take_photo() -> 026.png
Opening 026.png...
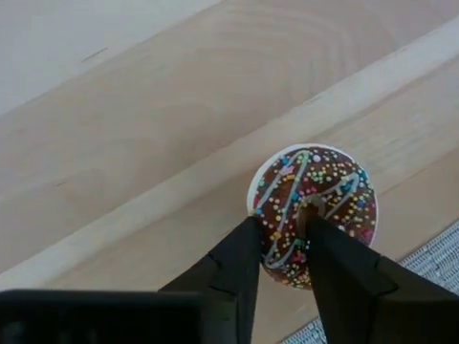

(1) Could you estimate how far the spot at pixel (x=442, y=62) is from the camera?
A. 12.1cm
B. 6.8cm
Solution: A
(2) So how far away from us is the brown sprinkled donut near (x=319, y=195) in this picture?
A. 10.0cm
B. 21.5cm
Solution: A
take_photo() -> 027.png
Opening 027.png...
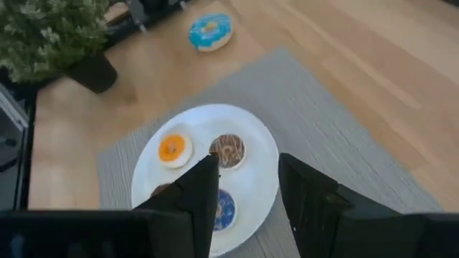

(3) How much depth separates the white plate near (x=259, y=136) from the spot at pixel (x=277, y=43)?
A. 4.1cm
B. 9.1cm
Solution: B
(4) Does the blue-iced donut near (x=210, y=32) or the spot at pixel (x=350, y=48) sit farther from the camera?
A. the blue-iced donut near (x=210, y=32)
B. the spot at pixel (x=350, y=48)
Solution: A
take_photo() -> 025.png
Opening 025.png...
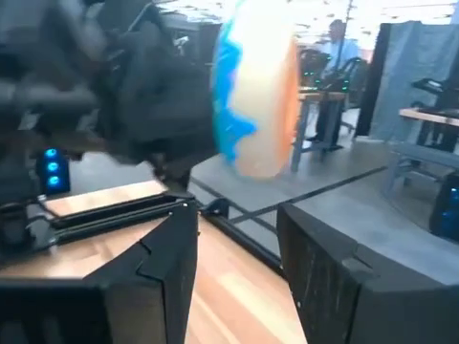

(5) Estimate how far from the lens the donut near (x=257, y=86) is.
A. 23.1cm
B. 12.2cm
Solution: B
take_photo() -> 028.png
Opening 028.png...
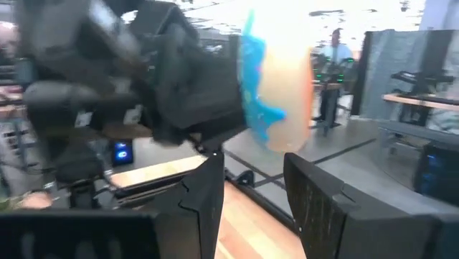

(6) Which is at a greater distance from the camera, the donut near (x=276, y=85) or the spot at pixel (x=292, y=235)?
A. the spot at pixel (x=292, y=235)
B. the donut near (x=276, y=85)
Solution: A
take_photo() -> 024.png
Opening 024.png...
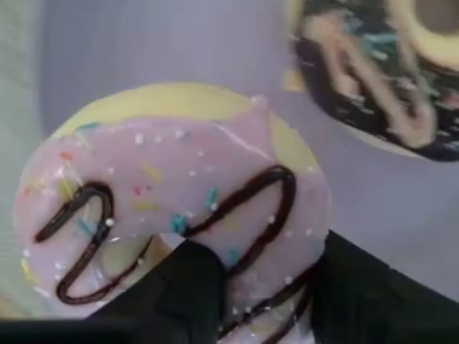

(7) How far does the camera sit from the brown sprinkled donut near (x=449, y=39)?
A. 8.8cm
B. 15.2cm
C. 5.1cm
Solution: A
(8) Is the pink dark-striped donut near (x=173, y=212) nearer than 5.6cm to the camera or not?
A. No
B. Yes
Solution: A
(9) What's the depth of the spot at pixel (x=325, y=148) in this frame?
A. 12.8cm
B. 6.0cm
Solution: A
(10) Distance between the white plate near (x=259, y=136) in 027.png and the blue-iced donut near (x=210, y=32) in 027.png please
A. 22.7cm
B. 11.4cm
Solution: A
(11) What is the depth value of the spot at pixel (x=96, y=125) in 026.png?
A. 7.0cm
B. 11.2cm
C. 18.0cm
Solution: B
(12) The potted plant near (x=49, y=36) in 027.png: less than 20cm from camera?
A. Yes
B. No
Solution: B
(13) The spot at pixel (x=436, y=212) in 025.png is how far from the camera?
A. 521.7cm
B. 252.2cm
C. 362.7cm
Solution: B
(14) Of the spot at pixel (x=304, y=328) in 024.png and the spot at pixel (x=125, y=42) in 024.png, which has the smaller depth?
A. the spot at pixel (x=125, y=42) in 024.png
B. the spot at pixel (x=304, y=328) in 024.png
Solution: B
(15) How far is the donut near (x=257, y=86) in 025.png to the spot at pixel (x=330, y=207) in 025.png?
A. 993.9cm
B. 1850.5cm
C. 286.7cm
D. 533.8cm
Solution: C
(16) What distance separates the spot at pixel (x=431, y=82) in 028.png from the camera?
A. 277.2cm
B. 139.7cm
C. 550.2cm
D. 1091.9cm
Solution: A
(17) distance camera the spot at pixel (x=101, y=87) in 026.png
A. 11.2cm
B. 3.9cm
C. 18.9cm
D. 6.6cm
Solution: A
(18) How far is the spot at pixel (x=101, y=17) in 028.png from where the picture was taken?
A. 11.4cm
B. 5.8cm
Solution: A
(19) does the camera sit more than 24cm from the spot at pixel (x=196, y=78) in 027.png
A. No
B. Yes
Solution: B
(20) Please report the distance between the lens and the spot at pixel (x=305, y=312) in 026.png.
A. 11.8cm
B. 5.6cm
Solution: A
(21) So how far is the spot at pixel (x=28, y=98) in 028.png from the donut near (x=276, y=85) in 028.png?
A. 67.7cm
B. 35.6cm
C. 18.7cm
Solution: C
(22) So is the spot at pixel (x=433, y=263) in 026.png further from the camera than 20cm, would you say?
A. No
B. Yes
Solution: A
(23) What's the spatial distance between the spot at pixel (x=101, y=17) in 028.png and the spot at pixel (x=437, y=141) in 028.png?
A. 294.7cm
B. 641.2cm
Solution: A
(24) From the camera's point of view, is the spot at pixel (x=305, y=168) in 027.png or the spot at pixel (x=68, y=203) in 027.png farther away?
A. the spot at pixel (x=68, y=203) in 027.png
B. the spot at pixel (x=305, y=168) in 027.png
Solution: A
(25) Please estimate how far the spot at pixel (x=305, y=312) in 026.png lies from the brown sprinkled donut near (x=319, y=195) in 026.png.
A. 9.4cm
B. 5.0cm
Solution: B
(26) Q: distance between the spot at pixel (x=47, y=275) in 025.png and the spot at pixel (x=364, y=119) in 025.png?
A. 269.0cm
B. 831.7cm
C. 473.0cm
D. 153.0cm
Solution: C
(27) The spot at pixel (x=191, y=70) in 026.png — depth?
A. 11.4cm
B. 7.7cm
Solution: A
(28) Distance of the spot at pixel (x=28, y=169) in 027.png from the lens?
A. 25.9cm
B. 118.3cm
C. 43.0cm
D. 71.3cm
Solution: C
